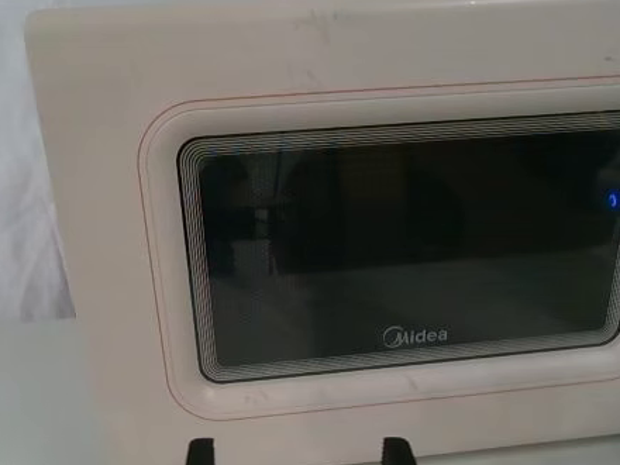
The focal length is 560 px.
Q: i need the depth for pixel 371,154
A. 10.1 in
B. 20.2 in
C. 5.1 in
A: A
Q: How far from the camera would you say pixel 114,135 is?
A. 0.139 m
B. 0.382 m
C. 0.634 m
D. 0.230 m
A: D
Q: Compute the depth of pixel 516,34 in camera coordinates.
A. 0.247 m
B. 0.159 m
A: A
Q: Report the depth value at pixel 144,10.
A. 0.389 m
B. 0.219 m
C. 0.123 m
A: B
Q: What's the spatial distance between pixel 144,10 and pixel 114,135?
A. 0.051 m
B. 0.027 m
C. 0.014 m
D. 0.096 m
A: A
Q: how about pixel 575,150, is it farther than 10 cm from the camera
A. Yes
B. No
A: A
